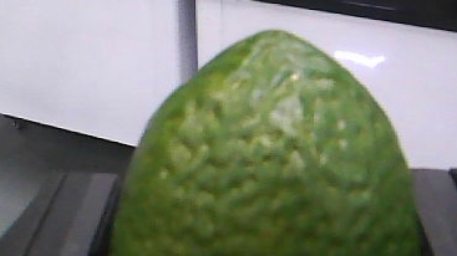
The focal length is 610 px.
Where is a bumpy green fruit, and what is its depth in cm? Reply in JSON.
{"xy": [263, 211], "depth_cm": 9.0}
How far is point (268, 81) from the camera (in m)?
0.102
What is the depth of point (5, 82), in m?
1.437
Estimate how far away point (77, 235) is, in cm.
9.7
